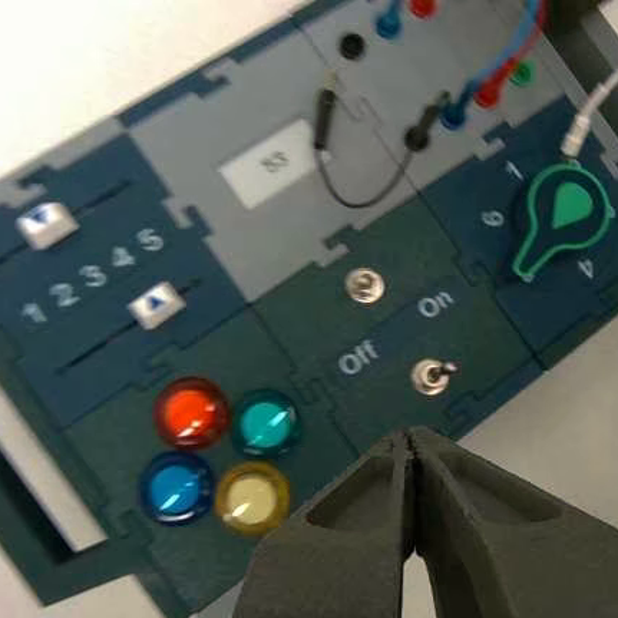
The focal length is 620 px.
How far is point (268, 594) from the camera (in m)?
0.072
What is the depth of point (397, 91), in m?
0.307
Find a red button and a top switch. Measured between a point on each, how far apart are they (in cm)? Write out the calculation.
Red button: pixel (189, 405), depth ≈ 26.8 cm
Top switch: pixel (46, 222), depth ≈ 27.4 cm
Gap across the image ≈ 10.4 cm
Depth gap = 27.4 − 26.8 = 0.6 cm
Total distance = √(gap across the image² + depth gap²) = √(10.4² + 0.6²) = 10.4 cm
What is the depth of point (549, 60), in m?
0.322
